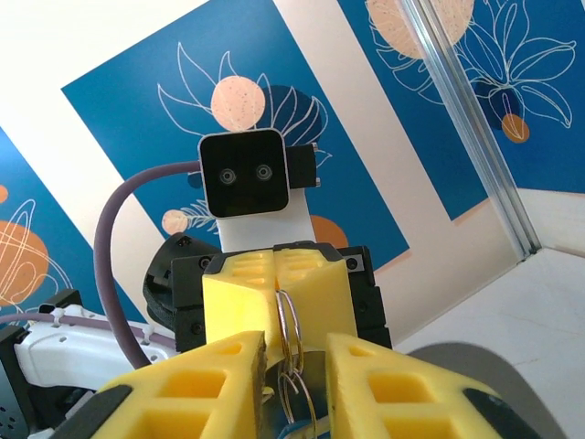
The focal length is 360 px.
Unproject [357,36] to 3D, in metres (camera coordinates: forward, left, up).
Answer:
(0.689, -0.130, 0.354)

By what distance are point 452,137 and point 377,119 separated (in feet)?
0.56

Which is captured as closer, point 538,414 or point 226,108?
point 538,414

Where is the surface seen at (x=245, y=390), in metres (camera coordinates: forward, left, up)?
(0.065, 0.008, -0.031)

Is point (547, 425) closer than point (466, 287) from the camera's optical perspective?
Yes

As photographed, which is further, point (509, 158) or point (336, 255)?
point (509, 158)

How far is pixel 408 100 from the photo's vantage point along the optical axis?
0.72 m

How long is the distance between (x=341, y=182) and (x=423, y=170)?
17.8 cm

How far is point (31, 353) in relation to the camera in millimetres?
309

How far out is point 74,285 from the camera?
26.81 inches

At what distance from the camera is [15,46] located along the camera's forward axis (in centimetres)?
61.2

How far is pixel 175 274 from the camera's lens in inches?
6.80

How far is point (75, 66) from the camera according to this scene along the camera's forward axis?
2.066 ft

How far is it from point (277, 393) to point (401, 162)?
703 millimetres

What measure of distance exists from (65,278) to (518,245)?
0.94 m

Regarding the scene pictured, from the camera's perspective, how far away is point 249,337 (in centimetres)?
8.5

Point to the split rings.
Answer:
(289, 315)

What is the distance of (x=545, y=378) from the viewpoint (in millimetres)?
491
